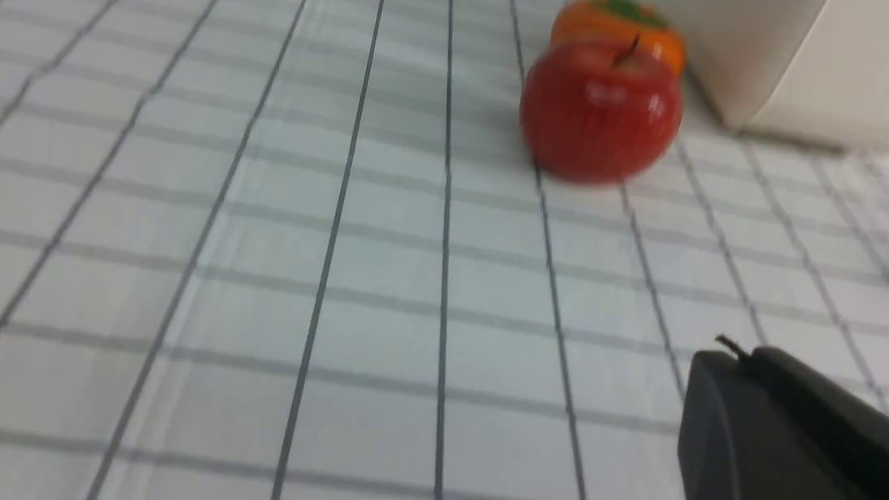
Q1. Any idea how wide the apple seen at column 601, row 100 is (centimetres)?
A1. 7.8 centimetres

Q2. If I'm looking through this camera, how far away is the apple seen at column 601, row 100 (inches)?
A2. 13.5 inches

